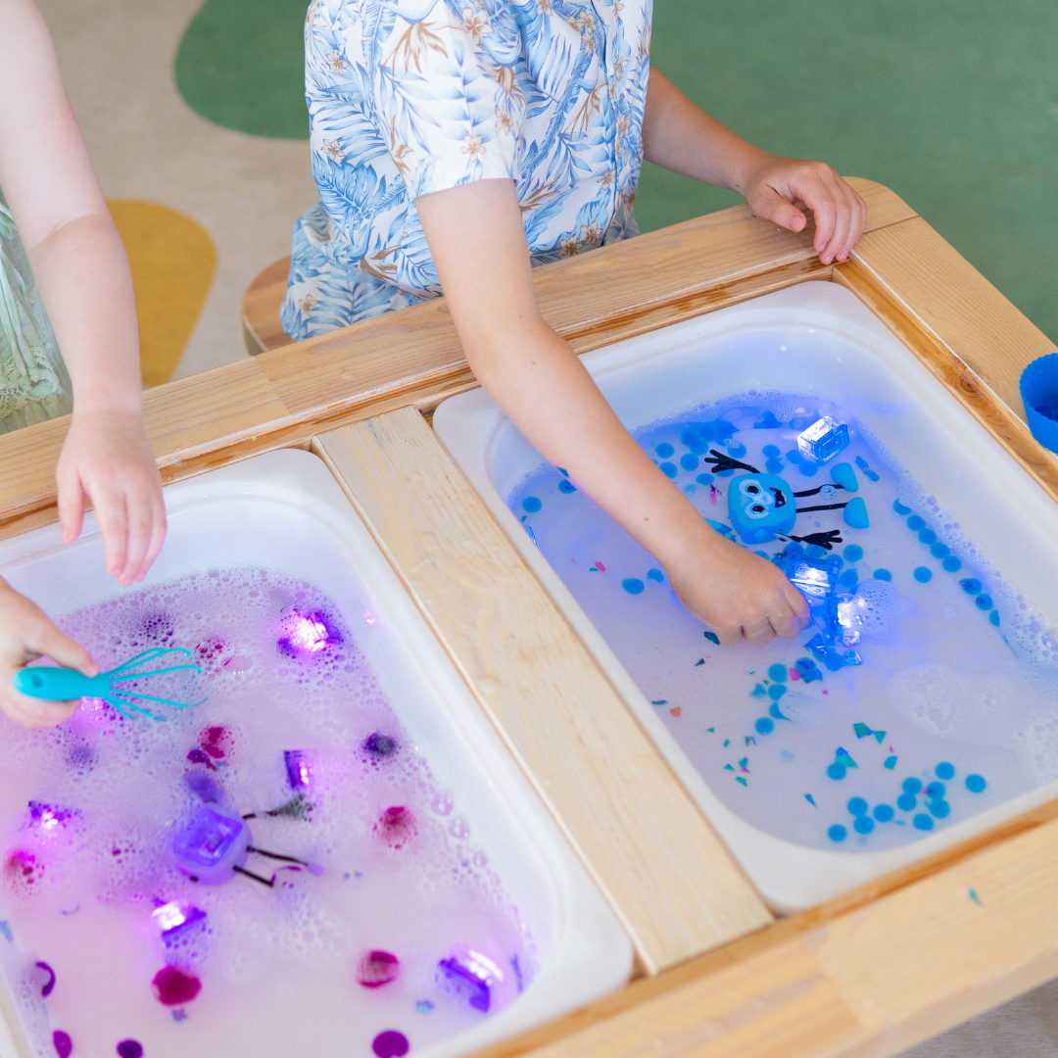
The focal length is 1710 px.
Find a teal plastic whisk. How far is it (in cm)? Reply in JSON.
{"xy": [106, 683], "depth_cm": 114.1}
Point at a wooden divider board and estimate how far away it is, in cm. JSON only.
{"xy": [547, 696], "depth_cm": 112.2}
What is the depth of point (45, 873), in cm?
115.4
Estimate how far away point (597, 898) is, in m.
1.045
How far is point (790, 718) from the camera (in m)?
1.228
